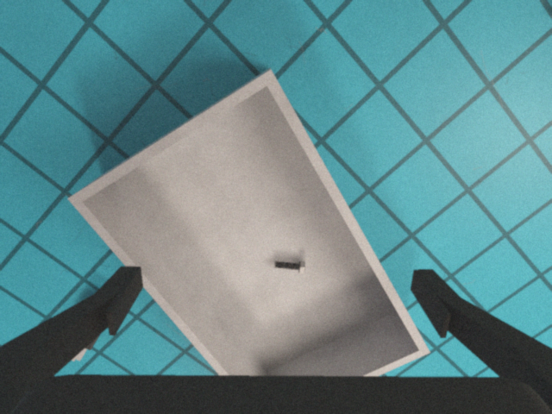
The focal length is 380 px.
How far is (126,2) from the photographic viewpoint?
0.635 feet

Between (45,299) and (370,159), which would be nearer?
(370,159)

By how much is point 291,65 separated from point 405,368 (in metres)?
0.23

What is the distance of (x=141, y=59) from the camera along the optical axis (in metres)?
0.20

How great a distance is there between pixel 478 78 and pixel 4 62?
0.854 ft

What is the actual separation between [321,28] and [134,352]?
0.25 meters

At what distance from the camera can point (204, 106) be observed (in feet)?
0.70

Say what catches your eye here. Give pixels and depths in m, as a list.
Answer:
- bolt [291,266]: 0.242 m
- tray [234,237]: 0.241 m

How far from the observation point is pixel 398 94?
0.21 metres

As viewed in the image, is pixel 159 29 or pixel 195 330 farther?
pixel 195 330

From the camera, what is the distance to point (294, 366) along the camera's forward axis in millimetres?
273

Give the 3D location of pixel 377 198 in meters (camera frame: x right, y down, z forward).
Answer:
(0.064, -0.005, 0.236)

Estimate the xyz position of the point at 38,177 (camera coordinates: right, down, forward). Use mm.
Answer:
(-143, -18, 227)

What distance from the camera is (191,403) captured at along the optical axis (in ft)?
0.22

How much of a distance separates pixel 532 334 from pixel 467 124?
0.565 ft

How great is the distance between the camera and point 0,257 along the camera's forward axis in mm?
246

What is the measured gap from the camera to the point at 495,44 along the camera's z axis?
205 mm
